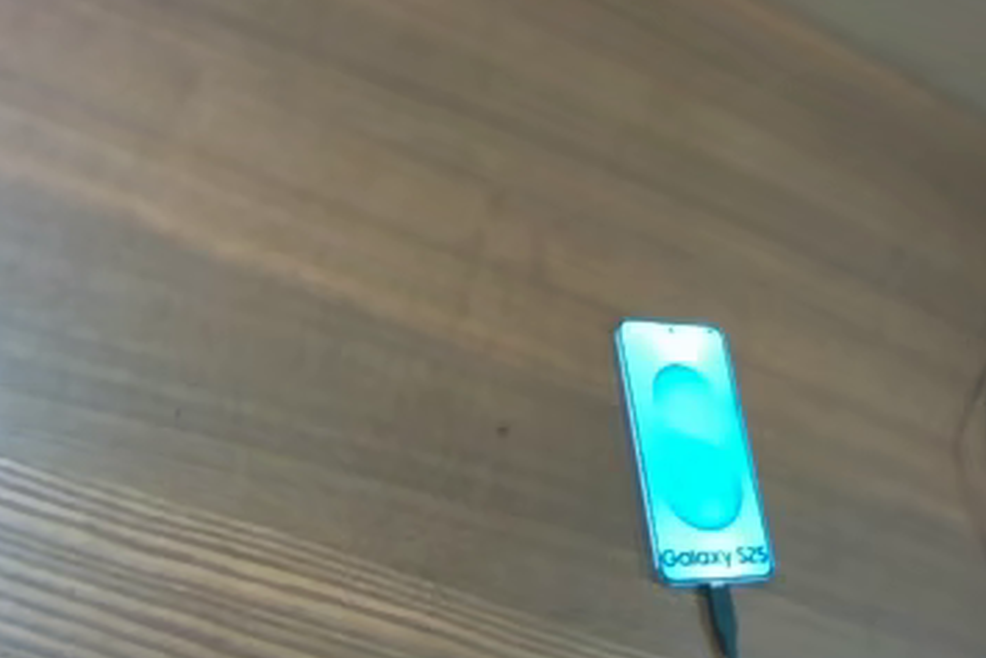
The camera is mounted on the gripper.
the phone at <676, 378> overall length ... 14 cm
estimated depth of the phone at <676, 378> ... 49 cm
